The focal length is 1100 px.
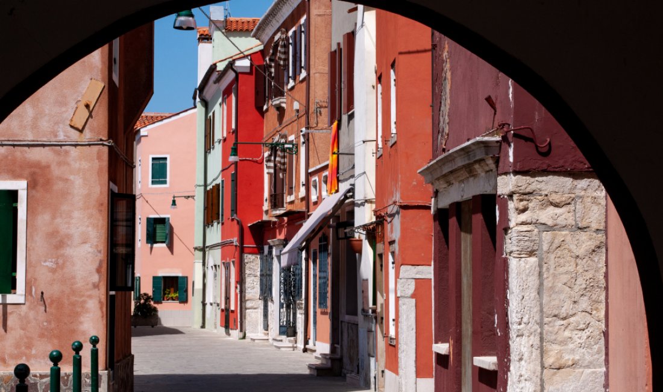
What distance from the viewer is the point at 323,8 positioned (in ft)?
94.2

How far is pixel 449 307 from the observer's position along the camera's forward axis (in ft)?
44.2

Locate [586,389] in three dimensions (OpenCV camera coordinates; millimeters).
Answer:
(2175, 1651, 9414)

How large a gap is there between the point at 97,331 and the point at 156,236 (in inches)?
1518

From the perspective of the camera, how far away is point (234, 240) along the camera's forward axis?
39.4 m

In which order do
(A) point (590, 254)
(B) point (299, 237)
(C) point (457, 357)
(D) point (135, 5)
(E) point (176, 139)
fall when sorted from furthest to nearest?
(E) point (176, 139) > (B) point (299, 237) > (C) point (457, 357) > (A) point (590, 254) > (D) point (135, 5)

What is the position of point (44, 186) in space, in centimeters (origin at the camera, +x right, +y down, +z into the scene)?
(-379, -12, 1457)

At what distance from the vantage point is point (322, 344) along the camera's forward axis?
2702cm

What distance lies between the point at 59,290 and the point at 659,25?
11253 millimetres

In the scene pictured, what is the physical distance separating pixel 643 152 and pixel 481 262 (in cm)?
688

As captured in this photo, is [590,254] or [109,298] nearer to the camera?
[590,254]

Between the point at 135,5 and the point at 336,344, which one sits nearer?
the point at 135,5

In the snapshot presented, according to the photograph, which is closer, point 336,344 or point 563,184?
point 563,184

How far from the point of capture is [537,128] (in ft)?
32.0

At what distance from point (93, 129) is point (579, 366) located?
25.6 ft

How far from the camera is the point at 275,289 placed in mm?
34031

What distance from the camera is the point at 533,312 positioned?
9602mm

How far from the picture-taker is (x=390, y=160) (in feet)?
55.9

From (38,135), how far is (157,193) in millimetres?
38651

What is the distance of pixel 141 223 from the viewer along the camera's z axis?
53.5 m

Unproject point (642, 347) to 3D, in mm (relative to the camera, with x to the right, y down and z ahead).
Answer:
(2071, 1010, 7363)

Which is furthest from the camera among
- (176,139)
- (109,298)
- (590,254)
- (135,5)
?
(176,139)

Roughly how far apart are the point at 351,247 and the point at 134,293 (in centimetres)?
3321
